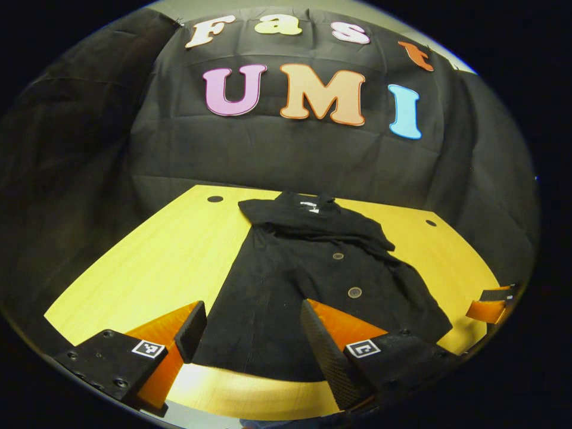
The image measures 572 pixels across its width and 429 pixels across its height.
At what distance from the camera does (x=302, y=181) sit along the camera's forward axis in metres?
0.788

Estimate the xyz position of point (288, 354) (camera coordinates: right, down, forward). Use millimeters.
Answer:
(12, 188, 166)

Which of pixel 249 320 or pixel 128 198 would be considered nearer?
pixel 249 320

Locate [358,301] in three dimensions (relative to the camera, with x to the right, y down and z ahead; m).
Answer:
(0.116, 0.147, 0.244)

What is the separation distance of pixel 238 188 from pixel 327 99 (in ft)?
1.805

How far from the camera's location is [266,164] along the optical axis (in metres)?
0.765

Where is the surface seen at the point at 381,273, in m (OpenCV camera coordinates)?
(0.185, 0.124, 0.312)

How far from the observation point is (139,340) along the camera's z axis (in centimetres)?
4.9

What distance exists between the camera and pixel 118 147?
553mm

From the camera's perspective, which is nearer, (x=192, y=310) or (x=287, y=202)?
(x=192, y=310)

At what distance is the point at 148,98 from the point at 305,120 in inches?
31.71

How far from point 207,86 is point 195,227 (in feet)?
2.432

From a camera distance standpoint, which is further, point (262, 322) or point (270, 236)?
point (270, 236)

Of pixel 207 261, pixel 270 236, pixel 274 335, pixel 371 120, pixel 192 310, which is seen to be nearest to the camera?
pixel 192 310

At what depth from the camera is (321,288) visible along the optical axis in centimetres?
25.8

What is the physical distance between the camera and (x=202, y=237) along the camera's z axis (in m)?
0.374

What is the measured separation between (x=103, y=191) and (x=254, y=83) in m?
0.821

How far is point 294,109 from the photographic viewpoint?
25.54 inches

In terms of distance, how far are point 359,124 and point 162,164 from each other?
925 millimetres

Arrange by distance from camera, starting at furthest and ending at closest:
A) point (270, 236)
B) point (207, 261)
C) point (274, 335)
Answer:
point (270, 236), point (207, 261), point (274, 335)

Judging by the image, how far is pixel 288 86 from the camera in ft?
1.965

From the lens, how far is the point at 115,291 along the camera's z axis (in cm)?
18.5

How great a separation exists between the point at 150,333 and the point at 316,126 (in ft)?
2.620
